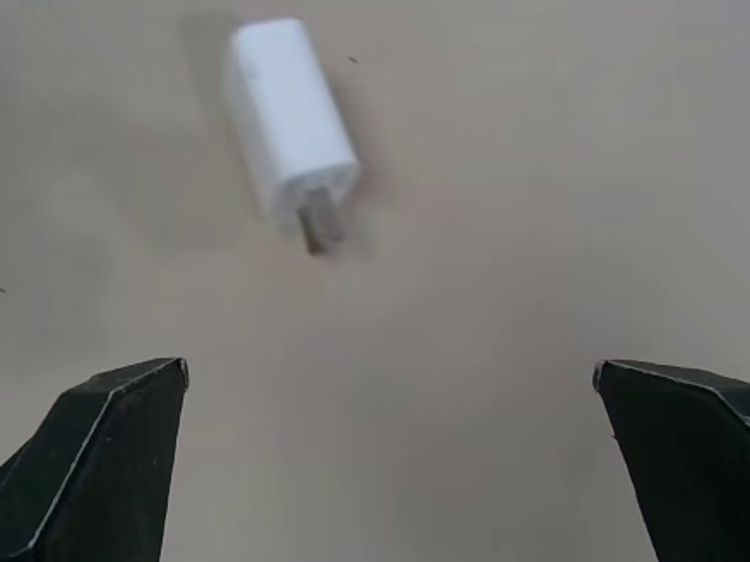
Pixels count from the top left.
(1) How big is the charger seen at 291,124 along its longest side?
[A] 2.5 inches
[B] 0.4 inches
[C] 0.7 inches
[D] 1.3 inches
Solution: [A]
